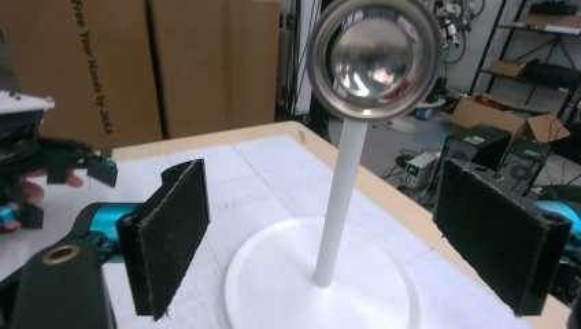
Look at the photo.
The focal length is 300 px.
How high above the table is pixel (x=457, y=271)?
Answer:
It's 0.0 inches up.
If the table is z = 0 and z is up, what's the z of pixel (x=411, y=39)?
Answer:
Its height is 10.1 inches.
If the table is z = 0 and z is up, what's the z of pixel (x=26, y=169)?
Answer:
It's 3.7 inches up.
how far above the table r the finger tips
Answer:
The tips are 8.4 inches up.
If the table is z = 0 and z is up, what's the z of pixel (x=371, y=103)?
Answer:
It's 8.5 inches up.
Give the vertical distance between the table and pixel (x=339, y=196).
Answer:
It's 5.0 inches up.
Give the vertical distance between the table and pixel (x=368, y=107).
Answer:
It's 8.4 inches up.
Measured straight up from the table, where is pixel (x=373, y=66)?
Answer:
Its height is 9.4 inches.
